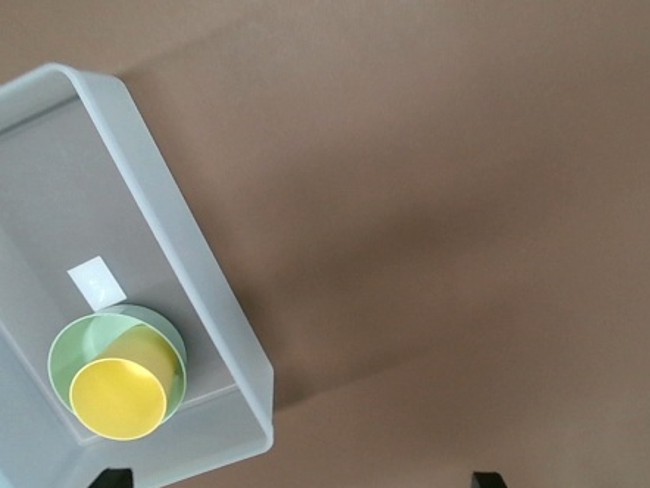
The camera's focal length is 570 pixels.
> is the cup located at (119, 397) further away than 30 inches from cam
Write 1 for yes and 0 for no.
0
> The bowl located at (83, 343) — depth? Use inches. Leave out the unit.
20
> Is the bin located at (184, 252) or pixel (202, 368) the nearer one?
bin located at (184, 252)
> depth from camera for pixel (484, 174)
Use inches. Leave out the unit.
19
> From the bin located at (184, 252), how far is the bowl located at (83, 343)? Use inches. Leave out the unit.
6
